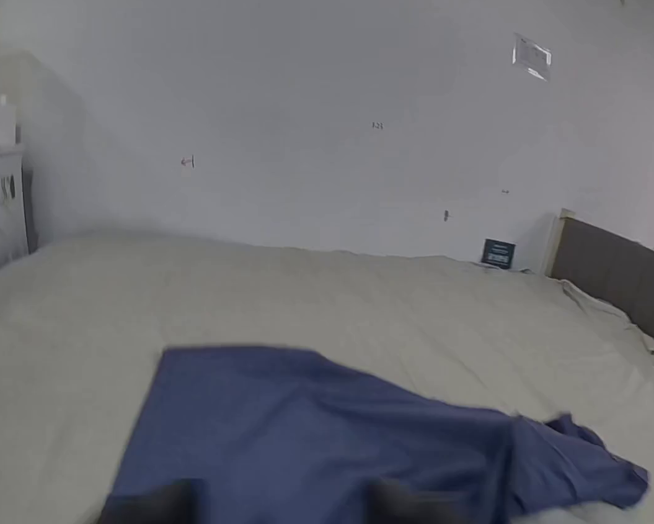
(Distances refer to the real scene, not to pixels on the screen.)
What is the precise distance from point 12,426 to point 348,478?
1.270 ft

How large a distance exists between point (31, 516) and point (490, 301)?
1078 millimetres

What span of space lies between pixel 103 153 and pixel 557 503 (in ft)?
4.818

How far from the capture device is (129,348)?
45.3cm

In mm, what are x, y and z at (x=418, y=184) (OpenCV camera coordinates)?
(353, -302, 1325)

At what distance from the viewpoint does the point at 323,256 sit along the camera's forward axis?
3.693ft

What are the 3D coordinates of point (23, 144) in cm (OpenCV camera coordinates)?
(-110.5, -51.4, 95.7)

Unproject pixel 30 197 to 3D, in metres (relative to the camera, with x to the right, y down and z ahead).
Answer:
(-1.107, -0.309, 1.020)

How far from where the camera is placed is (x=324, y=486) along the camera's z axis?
290 mm

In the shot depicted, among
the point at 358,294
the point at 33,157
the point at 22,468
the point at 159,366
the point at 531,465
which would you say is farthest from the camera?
the point at 33,157

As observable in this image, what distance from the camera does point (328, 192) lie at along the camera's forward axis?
1.266 m

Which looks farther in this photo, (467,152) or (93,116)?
(467,152)

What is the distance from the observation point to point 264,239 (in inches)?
49.67

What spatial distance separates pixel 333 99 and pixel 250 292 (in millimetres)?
808

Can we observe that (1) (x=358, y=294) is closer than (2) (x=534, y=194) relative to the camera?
Yes

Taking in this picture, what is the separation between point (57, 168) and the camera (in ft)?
3.362

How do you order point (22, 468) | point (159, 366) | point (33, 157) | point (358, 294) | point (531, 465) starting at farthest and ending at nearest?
point (33, 157)
point (358, 294)
point (159, 366)
point (531, 465)
point (22, 468)

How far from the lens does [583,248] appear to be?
1262mm

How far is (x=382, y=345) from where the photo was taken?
0.602 meters

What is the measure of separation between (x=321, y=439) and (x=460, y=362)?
33.9cm

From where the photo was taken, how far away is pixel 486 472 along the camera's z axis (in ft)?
1.053

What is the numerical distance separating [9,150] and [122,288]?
75.2 centimetres

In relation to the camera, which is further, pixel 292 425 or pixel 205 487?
pixel 292 425
